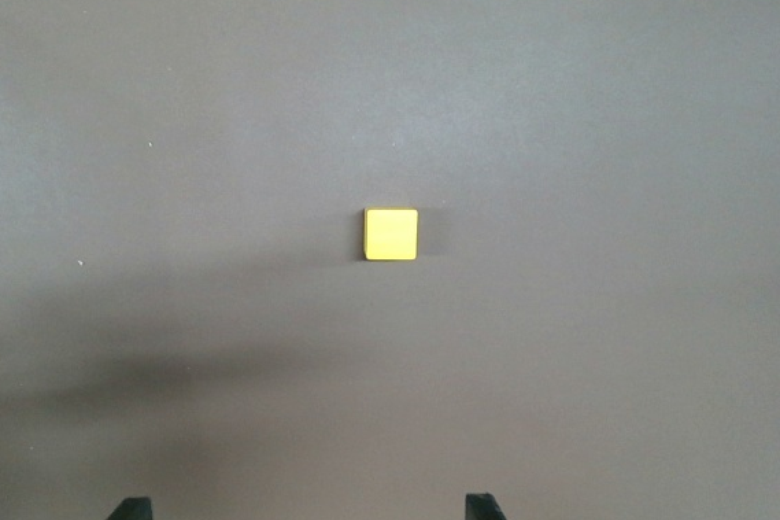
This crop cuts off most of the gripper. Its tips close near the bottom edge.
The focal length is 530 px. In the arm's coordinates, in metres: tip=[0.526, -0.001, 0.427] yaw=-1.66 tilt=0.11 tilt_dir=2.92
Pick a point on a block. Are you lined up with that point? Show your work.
Block: at (392, 236)
Where the gripper would land: (336, 276)
Offset right in the image ≈ 0.058 m
Offset up in the image ≈ 0.047 m
Image right, in the arm's axes = (cos(yaw), sin(yaw)) = (cos(-1.66), sin(-1.66)) = (-0.089, -0.996)
Image up, in the arm's axes = (-sin(yaw), cos(yaw)) = (0.996, -0.089)
Move = offset right * image right + offset up * image up = 0.058 * (-0.089, -0.996) + 0.047 * (0.996, -0.089) = (0.042, -0.062) m
New position = tip + move = (0.526, -0.001) + (0.042, -0.062) = (0.568, -0.063) m
Length of the move = sqrt(0.042^2 + (-0.062)^2) = 0.075 m
Lined up (within 0.02 m)? 0.075 >= 0.02, so no
